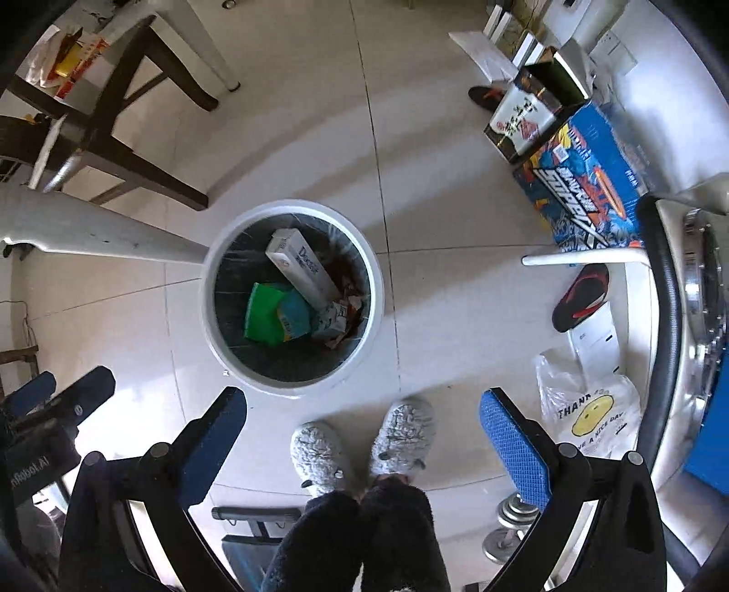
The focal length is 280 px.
From the viewpoint of this photo, the red snack bag at (350, 306) is 19 inches away.
Seen from the camera, of the point at (372, 445) and the point at (551, 110) the further one is the point at (372, 445).
The red snack bag at (350, 306) lies at a distance from the point at (190, 409) of about 21 inches.
Looking through the camera, the point at (467, 153) is about 22 inches away.
